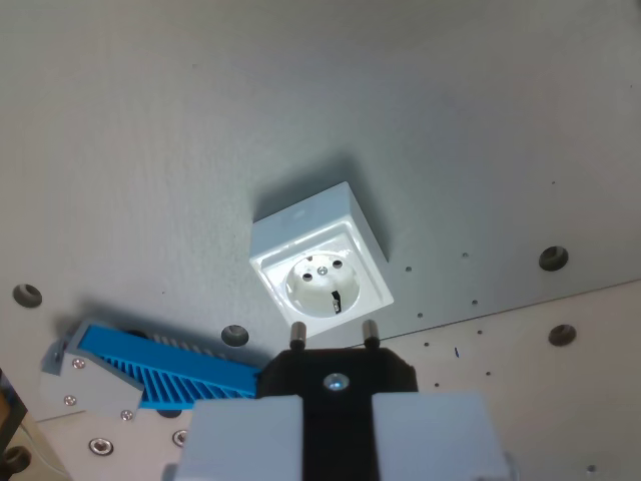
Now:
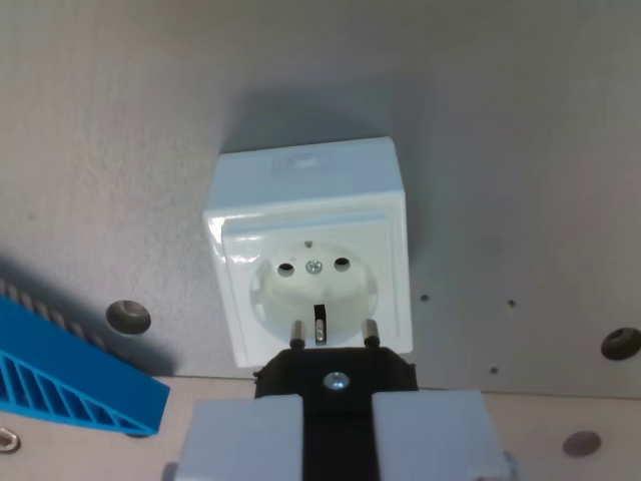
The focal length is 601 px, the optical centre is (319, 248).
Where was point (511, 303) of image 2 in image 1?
[464, 255]
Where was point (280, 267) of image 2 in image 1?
[304, 276]
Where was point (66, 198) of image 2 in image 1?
[178, 276]
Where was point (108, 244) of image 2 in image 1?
[209, 294]
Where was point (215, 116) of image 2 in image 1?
[244, 204]
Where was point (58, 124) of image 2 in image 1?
[162, 236]
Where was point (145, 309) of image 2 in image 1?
[243, 328]
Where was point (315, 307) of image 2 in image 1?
[332, 293]
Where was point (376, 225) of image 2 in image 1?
[341, 238]
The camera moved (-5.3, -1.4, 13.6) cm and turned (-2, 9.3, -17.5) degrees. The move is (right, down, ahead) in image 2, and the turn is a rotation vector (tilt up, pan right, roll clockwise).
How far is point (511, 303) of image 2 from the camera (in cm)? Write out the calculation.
In image 1: (464, 255)
Lens distortion: small
Without the rotation = (464, 255) rotated by (2, -9.3, 17.5) degrees = (360, 262)
Disparity in x = 360 − 511 = -151 px
Pixels from centre = 360 − 319 = 41 px
Depth = (focal length × move right − pixels from centre × move ahead) / disparity = (601 × (-5.3) − 41 × 13.6) / (-151) = (-3185.3 − 557.6) / (-151) = -3742.9 / (-151) = 24.8 cm
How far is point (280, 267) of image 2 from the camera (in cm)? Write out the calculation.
In image 1: (304, 276)
Lens distortion: small
Without the rotation = (304, 276) rotated by (2, -9.3, 17.5) degrees = (202, 235)
Disparity in x = 202 − 280 = -78 px
Pixels from centre = 202 − 319 = -117 px
Depth = (focal length × move right − pixels from centre × move ahead) / disparity = (601 × (-5.3) − (-117) × 13.6) / (-78) = (-3185.3 − (-1591.2)) / (-78) = -1594.1 / (-78) = 20.4 cm
